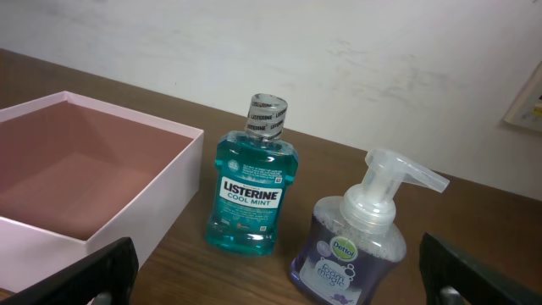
If you average the pixel positions of the pump bottle at (x=354, y=249) and the teal mouthwash bottle at (x=257, y=158), is the result to the left or right of the teal mouthwash bottle at (x=257, y=158)?
Right.
Asked to hand over the right-hand one of the two as seen in the picture, which would you give, the teal mouthwash bottle at (x=257, y=158) or the pump bottle at (x=354, y=249)?
The pump bottle.
